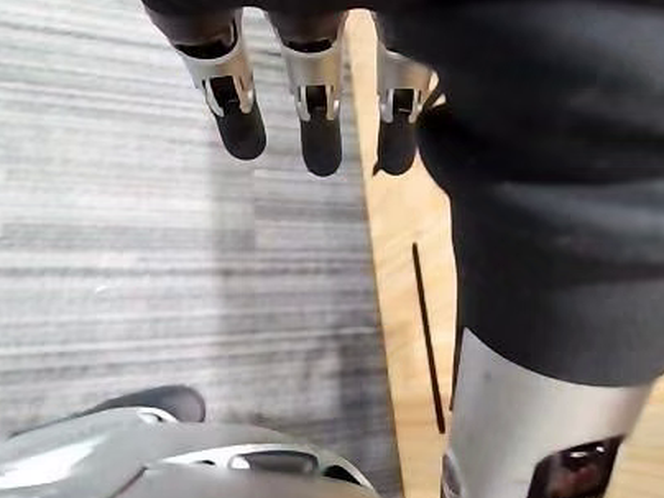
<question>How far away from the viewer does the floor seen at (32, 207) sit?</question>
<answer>62.0 cm.</answer>
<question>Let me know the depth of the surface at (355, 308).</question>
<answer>68.7 cm.</answer>
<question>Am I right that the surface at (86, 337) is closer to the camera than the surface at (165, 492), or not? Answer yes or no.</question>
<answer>No.</answer>
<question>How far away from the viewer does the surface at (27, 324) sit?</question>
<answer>58.0 cm.</answer>
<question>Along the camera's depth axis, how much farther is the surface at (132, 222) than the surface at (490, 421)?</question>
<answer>56.8 cm.</answer>
